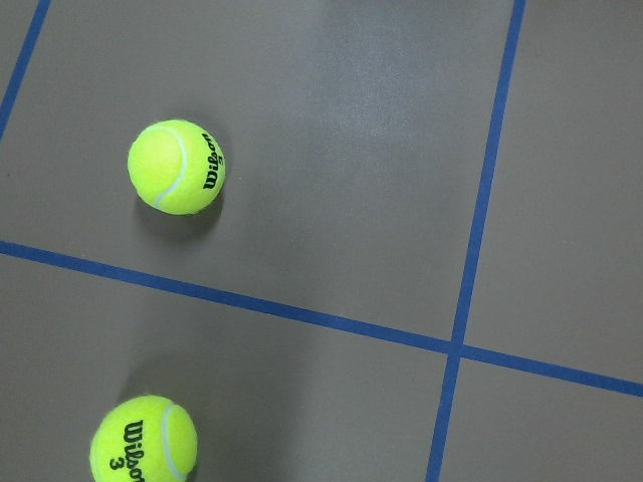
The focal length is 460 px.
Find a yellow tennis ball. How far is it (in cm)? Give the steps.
Position in the image: (175, 160)
Endpoints: (128, 167), (224, 167)
Size in pixels = 224 - 128 = 96 px
Physical size: about 6.6 cm
Depth = focal length * physical size / size in pixels = 460 * 6.6 / 96 = 31.6 cm
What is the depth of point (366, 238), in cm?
37.4
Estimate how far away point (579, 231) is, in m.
0.38
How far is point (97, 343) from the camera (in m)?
0.36
